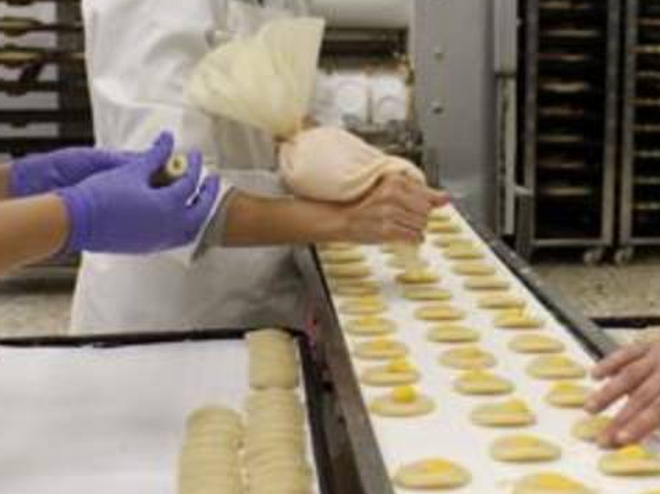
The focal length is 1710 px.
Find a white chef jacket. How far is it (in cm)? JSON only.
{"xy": [148, 99], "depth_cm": 212.5}
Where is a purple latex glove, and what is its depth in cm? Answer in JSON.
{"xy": [139, 205], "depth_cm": 172.2}
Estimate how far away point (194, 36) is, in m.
2.155
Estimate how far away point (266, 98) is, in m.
2.126
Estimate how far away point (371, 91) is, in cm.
315.6
